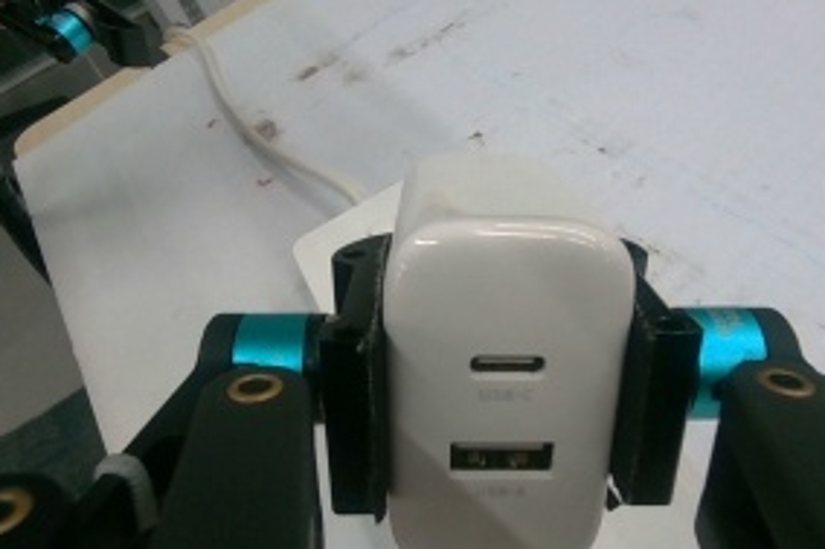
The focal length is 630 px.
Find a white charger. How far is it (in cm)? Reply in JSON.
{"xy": [506, 294], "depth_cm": 8.6}
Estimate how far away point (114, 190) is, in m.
0.445
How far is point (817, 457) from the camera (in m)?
0.064
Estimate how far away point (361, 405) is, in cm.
8.6
